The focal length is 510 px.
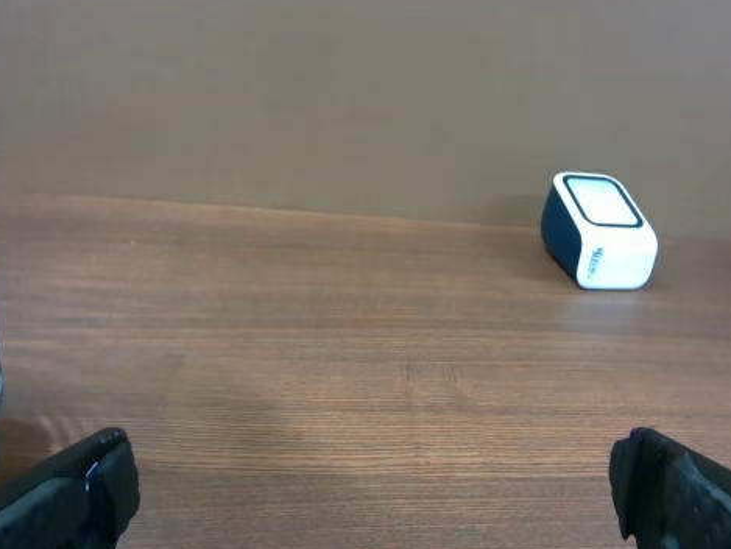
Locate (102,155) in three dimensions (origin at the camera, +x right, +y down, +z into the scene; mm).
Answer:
(-299, -135, 582)

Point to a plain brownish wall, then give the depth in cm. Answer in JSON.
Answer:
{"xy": [348, 88], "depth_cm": 55.6}

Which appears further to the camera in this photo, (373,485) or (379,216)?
(379,216)

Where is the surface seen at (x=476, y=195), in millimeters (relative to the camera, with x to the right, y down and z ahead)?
(137, -97, 624)

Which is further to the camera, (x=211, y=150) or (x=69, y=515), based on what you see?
(x=211, y=150)

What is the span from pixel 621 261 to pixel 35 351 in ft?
1.695

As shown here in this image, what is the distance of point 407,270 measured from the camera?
1.706 feet

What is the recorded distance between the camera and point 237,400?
0.341 m

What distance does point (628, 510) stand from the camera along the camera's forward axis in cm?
9.0

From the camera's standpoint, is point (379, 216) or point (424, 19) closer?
point (424, 19)

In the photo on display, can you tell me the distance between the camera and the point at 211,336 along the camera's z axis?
15.65 inches

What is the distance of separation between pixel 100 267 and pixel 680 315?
56.1 centimetres

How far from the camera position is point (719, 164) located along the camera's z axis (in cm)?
61.5

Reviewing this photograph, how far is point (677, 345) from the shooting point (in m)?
0.448

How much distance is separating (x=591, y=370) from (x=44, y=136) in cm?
61.0

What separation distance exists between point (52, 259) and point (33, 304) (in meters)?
0.078

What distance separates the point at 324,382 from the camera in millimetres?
362

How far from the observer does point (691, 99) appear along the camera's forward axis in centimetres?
57.4
